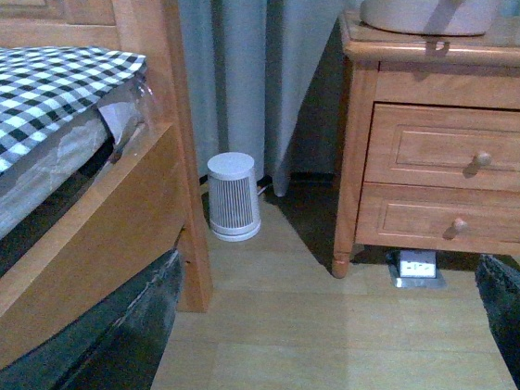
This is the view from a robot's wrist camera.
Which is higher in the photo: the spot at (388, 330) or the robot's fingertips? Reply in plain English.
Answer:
In the photo, the robot's fingertips appear higher than the spot at (388, 330).
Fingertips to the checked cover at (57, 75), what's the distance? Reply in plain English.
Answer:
Right now, the checked cover at (57, 75) is 38.6 centimeters from the gripper tips.
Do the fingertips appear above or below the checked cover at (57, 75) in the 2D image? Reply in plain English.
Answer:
In the 2D image, the fingertips are below the checked cover at (57, 75).
